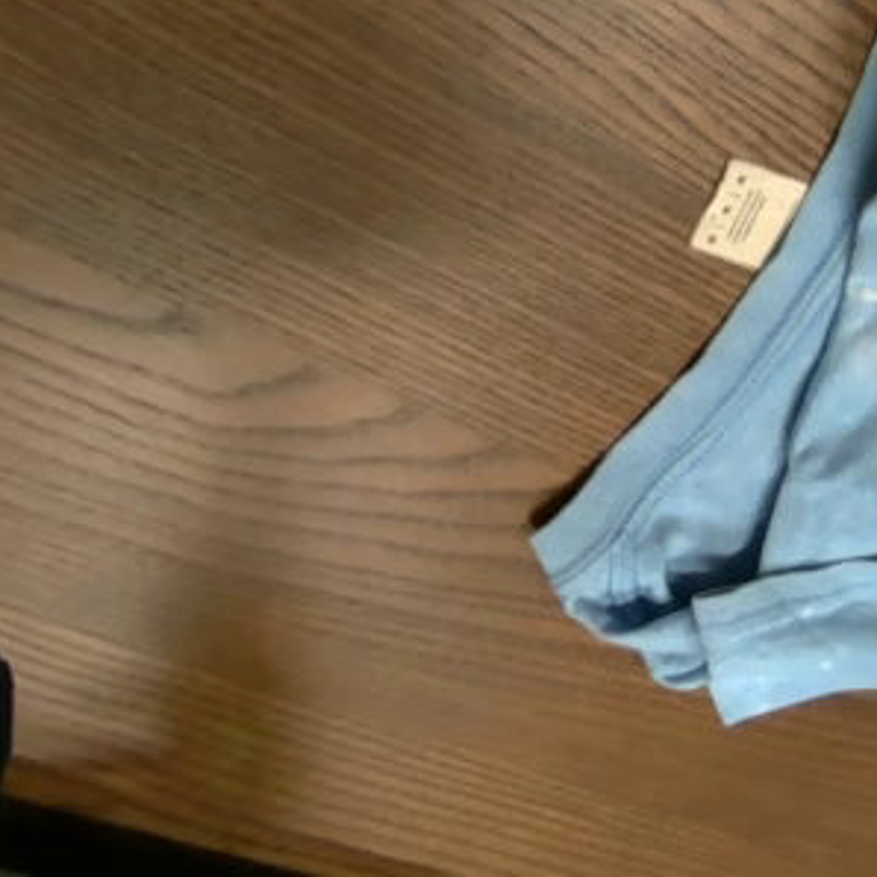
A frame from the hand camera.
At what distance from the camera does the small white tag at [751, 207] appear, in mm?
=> 257
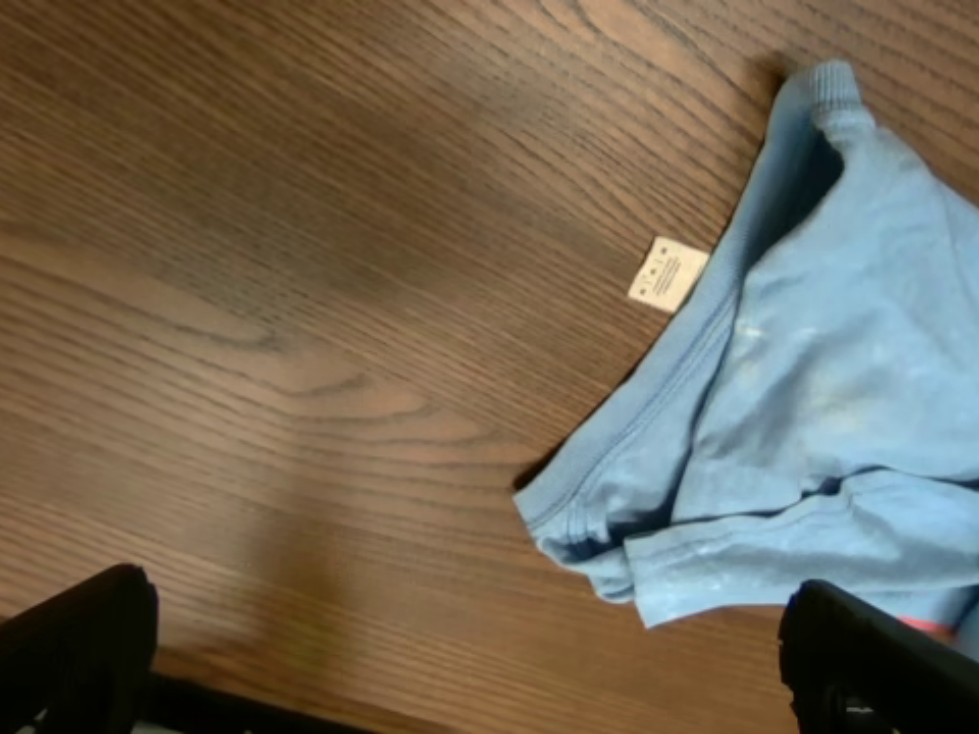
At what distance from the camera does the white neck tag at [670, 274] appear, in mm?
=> 258
